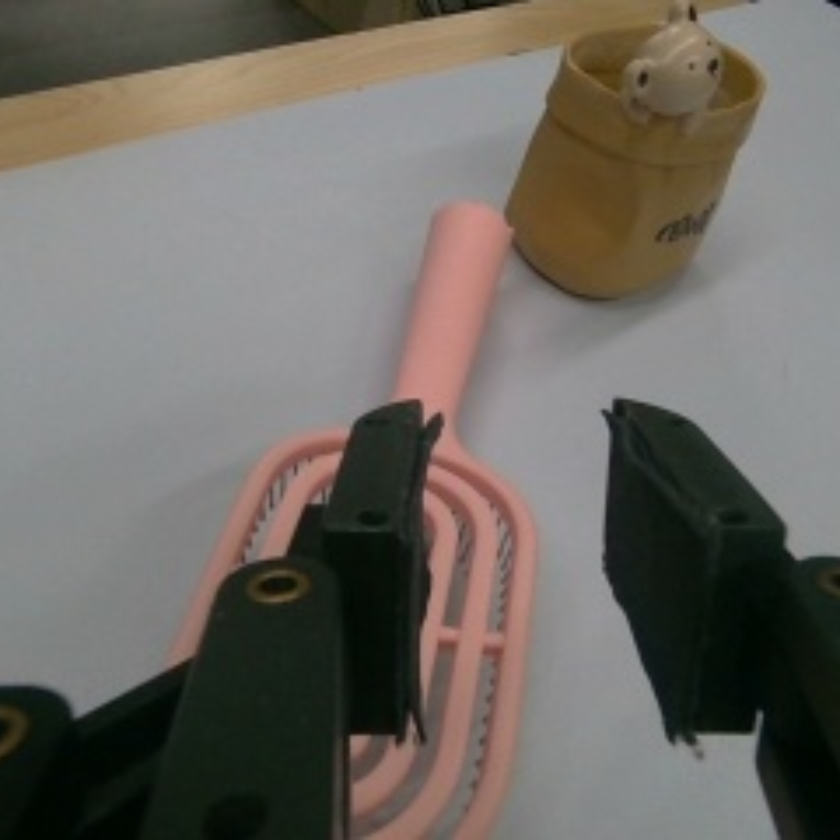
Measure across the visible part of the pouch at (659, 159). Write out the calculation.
Actual span ~ 7.2 cm
Edge pixels: (545, 111), (725, 187)
Span in pixels = sqrt((725 - 545)**2 + (187 - 111)**2) = 195 px
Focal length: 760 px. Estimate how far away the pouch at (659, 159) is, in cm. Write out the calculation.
Distance from the camera = focal length * actual span / span in pixels = 760 * 7.2 / 195 = 28.1 cm
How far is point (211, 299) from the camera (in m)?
0.275
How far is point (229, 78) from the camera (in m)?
0.417
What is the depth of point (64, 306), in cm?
26.4
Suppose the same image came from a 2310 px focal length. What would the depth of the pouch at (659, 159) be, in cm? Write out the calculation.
Distance from the camera = focal length * actual span / span in pixels = 2310 * 7.2 / 195 = 85.3 cm
